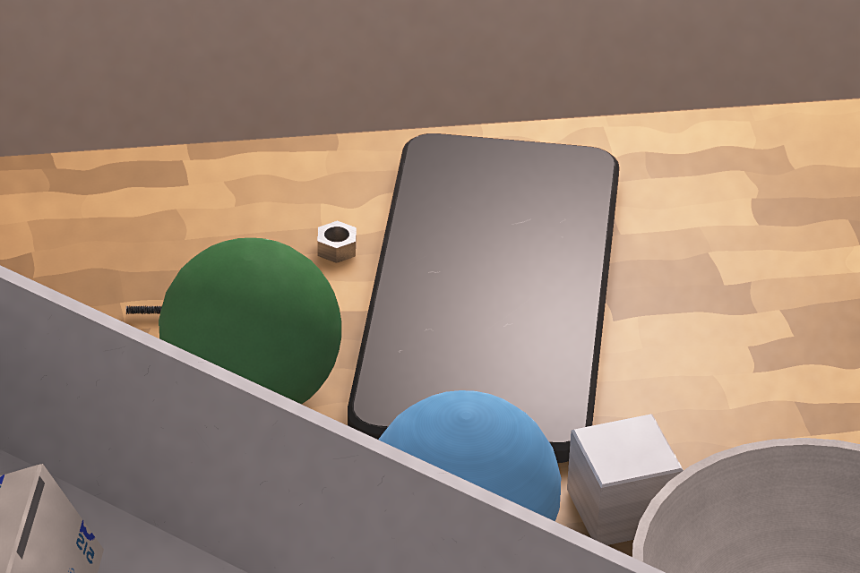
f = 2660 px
The phone located at x=491, y=281 to the cube located at x=618, y=474, how far? The segment joining the phone located at x=491, y=281 and the cube located at x=618, y=474 has a length of 4.6 inches.
How far from the camera would you say the nut located at x=338, y=235 is? The nut located at x=338, y=235 is at a depth of 35.6 inches.
is the phone located at x=491, y=281 closer than 79 inches to the camera
(Y/N) Y.
Let me know whether the cube located at x=618, y=474 is farther from the camera than 46 inches. (Y/N) N.
Find the depth of the ball located at x=256, y=315. Seen from the camera, the ball located at x=256, y=315 lies at a depth of 31.4 inches.
What's the camera depth reading for the surface at x=485, y=528? The range from the camera to the surface at x=485, y=528 is 27.9 inches.
What distance separates the surface at x=157, y=406 from the camera? The image puts the surface at x=157, y=406 at a depth of 30.0 inches.
quick q: the surface at x=385, y=540 under 14 inches from the cam? (Y/N) N.
